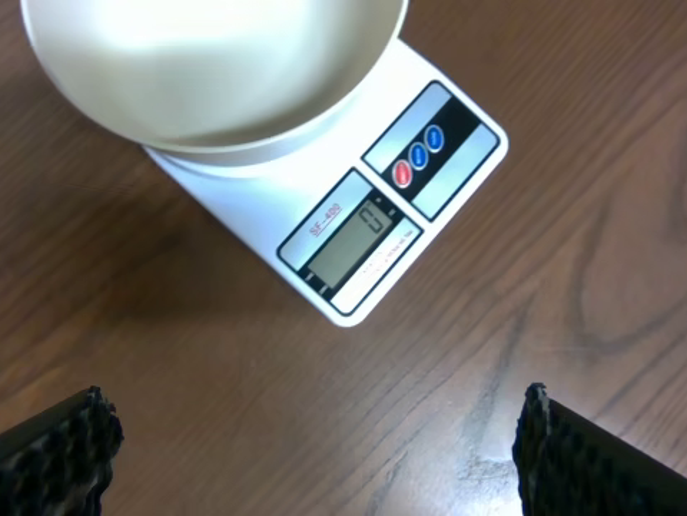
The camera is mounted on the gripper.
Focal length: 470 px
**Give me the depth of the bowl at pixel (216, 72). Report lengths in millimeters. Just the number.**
252

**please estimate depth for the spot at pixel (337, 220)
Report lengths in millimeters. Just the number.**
262

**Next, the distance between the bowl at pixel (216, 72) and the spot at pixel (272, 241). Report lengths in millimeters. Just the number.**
98

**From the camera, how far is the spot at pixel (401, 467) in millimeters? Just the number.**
260

